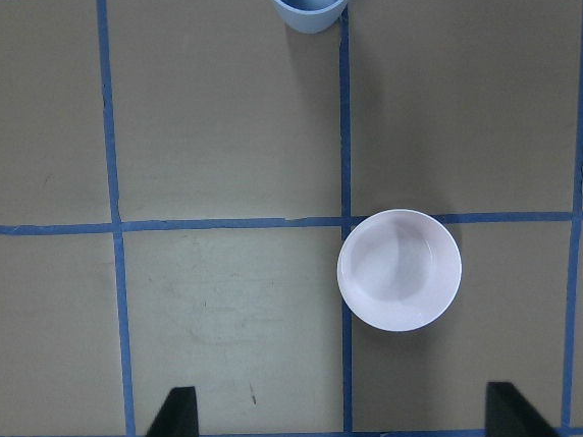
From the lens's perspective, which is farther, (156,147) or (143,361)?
(143,361)

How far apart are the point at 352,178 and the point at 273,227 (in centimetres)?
9.6

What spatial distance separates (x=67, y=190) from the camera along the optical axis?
1.645 feet

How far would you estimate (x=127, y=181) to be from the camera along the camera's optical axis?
1.633 ft

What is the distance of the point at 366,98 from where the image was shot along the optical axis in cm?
47.7

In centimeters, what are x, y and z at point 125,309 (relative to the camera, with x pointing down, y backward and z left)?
(9.7, -51.7, 17.7)

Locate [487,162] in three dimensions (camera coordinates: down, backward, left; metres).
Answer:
(-0.057, -0.481, -0.200)

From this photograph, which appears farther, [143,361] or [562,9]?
[143,361]

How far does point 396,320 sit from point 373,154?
6.64 inches

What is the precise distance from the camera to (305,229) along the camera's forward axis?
49.8 centimetres

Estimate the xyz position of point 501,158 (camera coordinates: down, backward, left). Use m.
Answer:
(-0.061, -0.480, -0.214)

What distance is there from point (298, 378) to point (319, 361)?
3.1 cm

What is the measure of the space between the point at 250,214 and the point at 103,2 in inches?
9.88

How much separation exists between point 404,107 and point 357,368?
0.28m

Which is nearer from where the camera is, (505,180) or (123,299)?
(505,180)

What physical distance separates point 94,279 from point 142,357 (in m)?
0.10

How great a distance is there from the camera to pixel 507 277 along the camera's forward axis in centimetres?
49.6

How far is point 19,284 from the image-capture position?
517mm

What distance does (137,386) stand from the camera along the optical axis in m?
0.53

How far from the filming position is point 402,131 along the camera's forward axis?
0.48 meters

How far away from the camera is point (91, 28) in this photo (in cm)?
47.6
